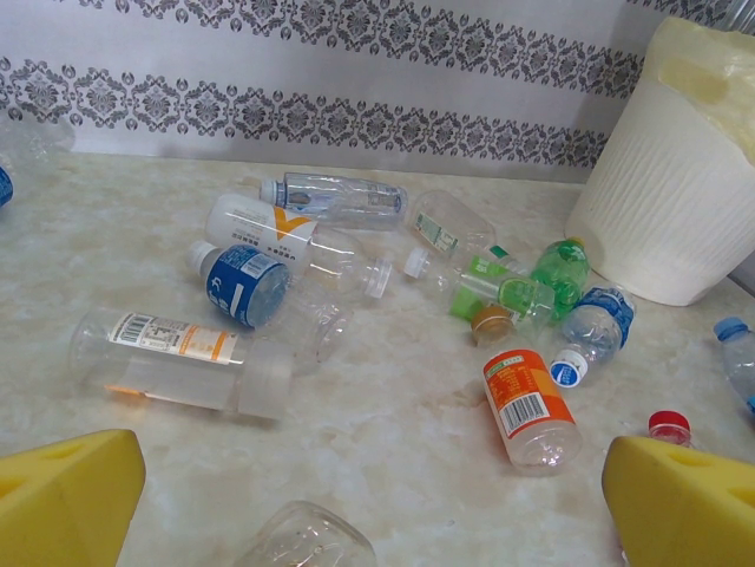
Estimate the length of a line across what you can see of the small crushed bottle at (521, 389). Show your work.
Physical size ≈ 5.4 cm
Opposite edges: (490, 403), (549, 378)
Size in the image = √((549 - 490)² + (403 - 378)²) = 64 px
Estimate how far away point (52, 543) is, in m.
0.069
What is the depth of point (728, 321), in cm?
56.6
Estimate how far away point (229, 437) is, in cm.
34.4
